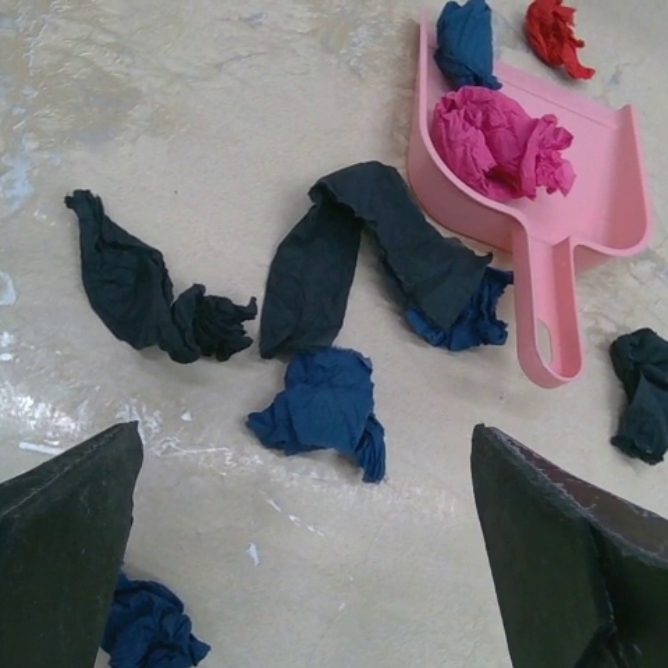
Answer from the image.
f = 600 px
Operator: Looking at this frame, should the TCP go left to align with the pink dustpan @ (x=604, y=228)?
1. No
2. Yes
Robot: 1
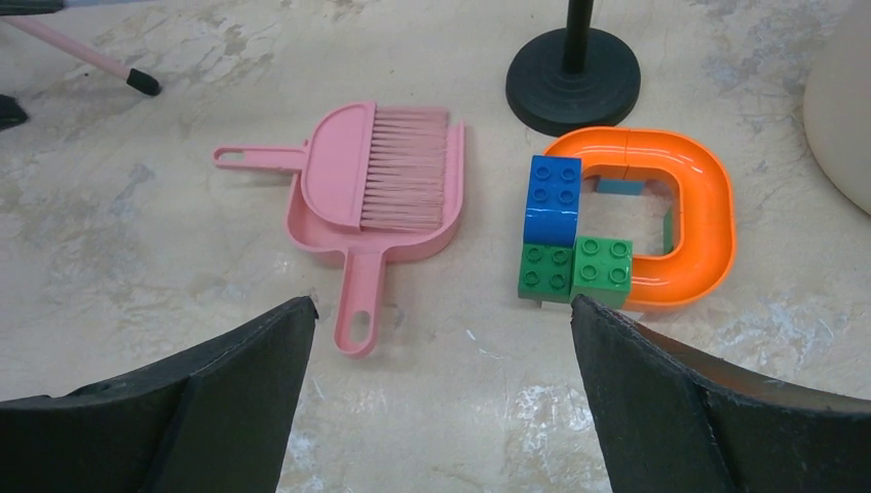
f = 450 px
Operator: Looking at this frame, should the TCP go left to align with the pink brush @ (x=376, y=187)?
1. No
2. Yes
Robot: 2
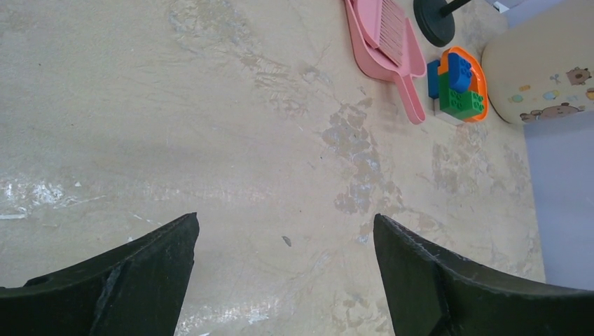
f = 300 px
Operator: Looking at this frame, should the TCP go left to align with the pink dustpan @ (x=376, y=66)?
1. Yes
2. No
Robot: 2
